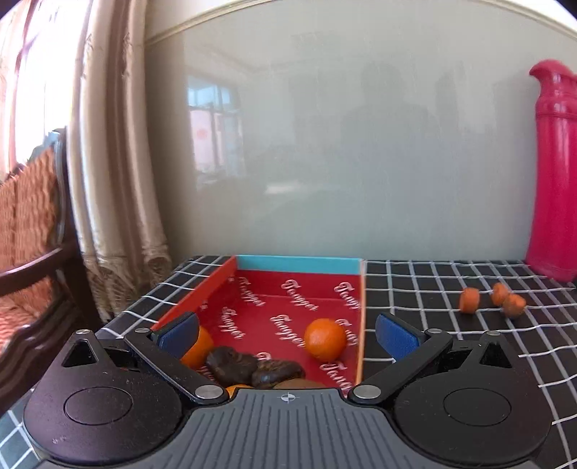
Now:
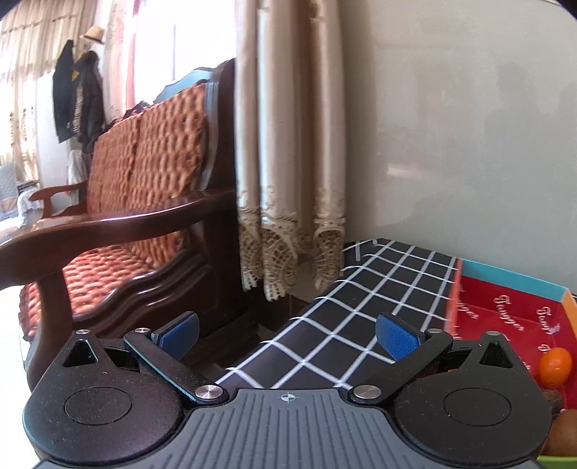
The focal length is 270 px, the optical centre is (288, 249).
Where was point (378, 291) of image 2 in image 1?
[169, 300]
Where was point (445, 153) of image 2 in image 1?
[238, 166]
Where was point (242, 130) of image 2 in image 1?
[73, 187]
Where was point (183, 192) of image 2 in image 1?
[47, 247]
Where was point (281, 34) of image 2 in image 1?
[95, 97]
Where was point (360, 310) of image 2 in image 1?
[147, 316]
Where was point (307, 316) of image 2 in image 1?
[108, 326]
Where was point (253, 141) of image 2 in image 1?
[82, 195]
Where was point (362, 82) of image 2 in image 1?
[167, 121]
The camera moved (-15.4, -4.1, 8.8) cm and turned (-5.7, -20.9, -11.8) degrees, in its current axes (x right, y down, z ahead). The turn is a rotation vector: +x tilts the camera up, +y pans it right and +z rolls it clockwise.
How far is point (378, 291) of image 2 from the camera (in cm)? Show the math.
Match in image 1: (169, 300)
Lens distortion: too large to triangulate
Estimated depth ≈ 32.0 cm
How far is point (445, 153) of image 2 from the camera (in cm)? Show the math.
Match in image 1: (238, 166)
Lens distortion: too large to triangulate
Estimated depth ≈ 39.5 cm
